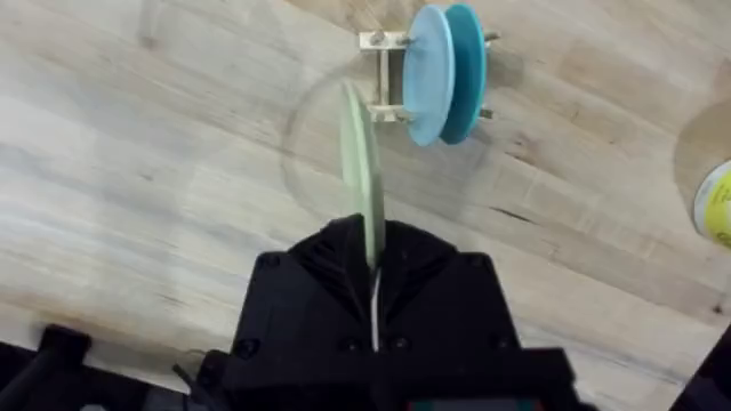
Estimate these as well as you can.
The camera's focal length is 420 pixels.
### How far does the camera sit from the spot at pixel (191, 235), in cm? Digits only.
44.2

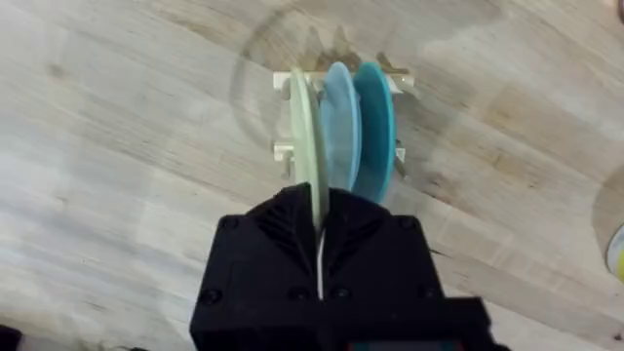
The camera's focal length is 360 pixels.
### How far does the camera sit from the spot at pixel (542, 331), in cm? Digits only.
45.7

